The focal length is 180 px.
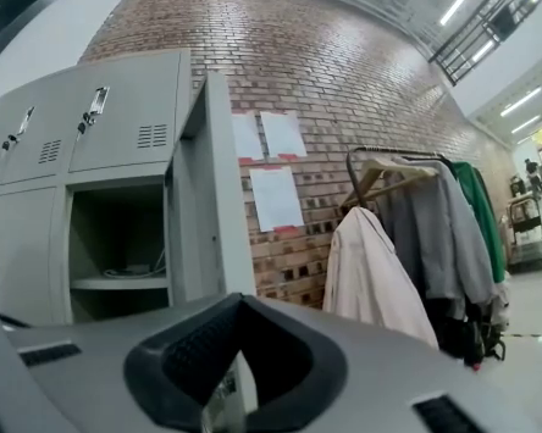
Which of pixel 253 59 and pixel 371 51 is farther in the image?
pixel 371 51

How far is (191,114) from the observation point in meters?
0.175

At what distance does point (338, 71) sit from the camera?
4.106 feet

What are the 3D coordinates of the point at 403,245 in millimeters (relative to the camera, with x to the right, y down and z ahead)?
(581, 136, 743)

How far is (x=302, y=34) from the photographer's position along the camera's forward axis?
1288 millimetres

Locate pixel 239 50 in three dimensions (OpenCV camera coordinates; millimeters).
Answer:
(-183, -1189, 1006)

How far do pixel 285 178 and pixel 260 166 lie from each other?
0.428 ft

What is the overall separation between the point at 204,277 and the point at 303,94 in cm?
124.7

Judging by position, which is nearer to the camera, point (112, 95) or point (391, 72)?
point (112, 95)

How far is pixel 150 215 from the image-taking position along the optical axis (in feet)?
1.901

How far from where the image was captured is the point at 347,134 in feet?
3.525

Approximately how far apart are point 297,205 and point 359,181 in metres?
0.308

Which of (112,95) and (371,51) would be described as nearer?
(112,95)

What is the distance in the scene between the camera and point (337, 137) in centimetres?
104.3

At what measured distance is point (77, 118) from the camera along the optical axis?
27.2cm

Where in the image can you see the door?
[213,205]

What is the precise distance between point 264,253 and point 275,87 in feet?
3.238

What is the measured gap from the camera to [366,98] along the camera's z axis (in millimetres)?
1259
